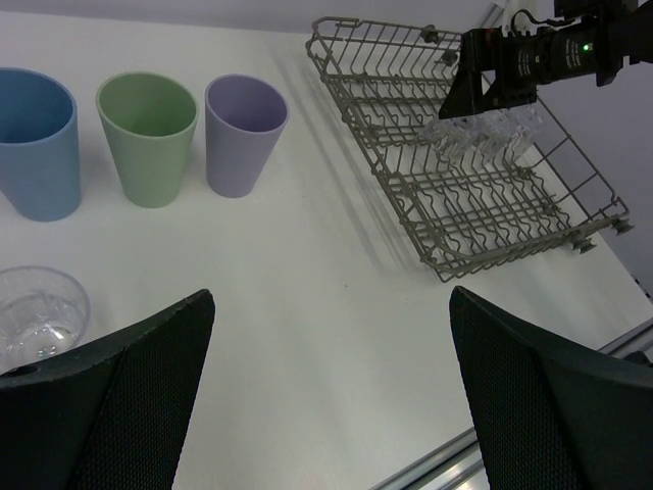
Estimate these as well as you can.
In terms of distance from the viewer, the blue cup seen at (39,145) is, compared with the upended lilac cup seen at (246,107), closer.
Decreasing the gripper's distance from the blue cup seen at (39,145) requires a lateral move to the left.
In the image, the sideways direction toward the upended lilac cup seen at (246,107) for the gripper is left.
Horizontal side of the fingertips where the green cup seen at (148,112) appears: left
